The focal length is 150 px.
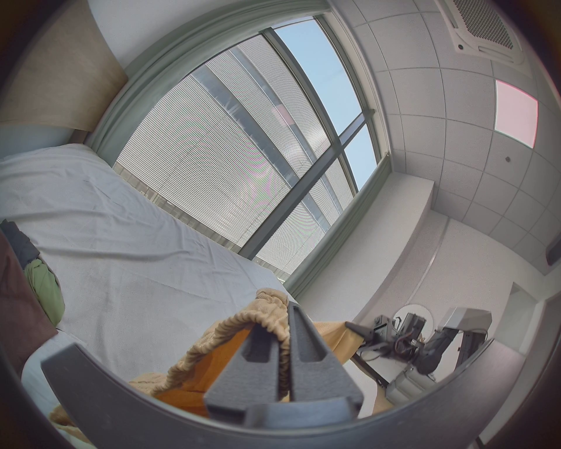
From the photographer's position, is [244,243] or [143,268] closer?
[143,268]

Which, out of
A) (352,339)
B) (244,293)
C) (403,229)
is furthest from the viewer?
(403,229)

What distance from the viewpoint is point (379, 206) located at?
214.0 centimetres

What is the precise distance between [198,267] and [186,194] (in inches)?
26.35

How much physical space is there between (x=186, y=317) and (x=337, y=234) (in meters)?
1.90

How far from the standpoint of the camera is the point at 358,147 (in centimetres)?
189.3

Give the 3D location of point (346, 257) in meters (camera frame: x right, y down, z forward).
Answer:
(0.939, 0.462, 2.020)

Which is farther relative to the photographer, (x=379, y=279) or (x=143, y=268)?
(x=379, y=279)

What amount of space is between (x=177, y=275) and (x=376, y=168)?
267.8cm

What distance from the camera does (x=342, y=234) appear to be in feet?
6.64

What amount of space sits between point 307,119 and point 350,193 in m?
1.23

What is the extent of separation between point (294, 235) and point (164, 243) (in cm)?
135.1

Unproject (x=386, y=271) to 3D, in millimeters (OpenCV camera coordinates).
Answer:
(1332, 588, 1627)

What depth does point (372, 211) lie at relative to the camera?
2166 millimetres

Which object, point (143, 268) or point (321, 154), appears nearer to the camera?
point (143, 268)

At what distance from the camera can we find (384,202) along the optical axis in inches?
83.60

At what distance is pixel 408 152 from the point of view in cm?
176.4

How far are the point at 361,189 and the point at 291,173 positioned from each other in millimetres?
1171

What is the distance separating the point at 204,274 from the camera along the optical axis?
654 millimetres

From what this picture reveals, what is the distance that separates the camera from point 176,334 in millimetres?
294

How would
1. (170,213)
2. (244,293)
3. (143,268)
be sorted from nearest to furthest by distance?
1. (143,268)
2. (244,293)
3. (170,213)

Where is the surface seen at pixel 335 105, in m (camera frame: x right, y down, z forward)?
(0.664, -1.425, 1.463)

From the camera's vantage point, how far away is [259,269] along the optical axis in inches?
55.68
